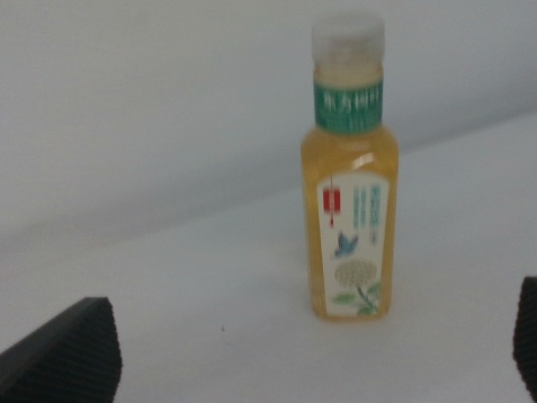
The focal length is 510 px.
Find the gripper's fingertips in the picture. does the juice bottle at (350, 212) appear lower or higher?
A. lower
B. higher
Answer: B
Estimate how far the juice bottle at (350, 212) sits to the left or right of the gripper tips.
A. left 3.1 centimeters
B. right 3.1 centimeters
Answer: B
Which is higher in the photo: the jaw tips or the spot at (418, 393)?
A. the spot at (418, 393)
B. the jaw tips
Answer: B
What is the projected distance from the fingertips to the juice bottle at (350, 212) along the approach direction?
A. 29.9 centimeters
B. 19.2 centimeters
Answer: B
